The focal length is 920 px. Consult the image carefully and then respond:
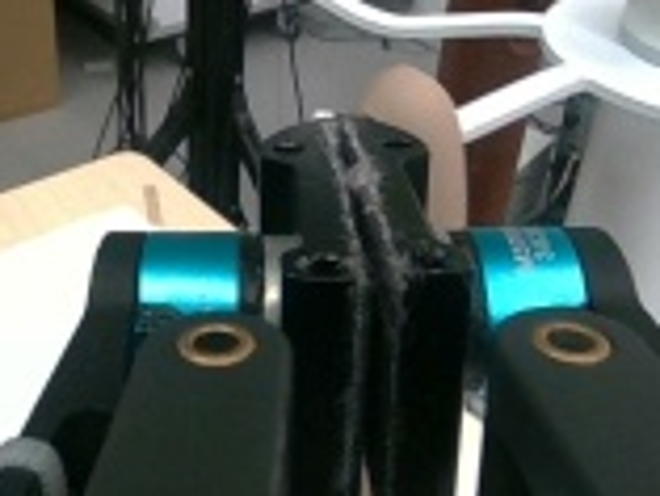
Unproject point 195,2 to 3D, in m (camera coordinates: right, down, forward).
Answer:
(-0.232, -0.424, 1.530)

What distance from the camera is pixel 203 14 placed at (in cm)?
153.3

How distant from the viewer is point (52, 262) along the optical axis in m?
0.730

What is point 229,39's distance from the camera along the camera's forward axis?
156.6cm

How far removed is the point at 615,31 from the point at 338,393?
0.081 m

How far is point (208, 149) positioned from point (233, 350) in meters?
1.631

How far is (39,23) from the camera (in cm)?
208.8

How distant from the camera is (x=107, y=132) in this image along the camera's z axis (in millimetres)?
1993

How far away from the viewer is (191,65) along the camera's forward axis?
1.594m

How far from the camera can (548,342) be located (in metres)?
0.072

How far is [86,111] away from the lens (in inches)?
87.46

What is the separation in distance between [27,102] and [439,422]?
7.417ft

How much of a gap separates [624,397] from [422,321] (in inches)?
0.76

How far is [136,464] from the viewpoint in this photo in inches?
2.25

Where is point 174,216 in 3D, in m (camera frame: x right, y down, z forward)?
(-0.140, -0.029, 0.808)

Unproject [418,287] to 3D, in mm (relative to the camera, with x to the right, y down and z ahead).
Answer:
(7, 3, 80)
